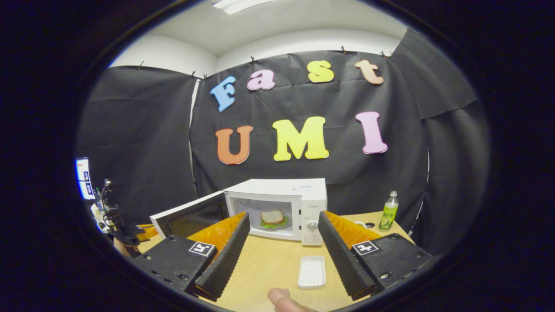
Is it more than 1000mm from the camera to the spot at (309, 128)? Nope.
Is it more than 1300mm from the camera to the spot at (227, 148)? Nope.
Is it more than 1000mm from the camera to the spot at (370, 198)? Nope.
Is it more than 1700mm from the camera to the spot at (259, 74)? Nope.
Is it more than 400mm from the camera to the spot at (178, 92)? Yep.
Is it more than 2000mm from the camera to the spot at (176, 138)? Nope.
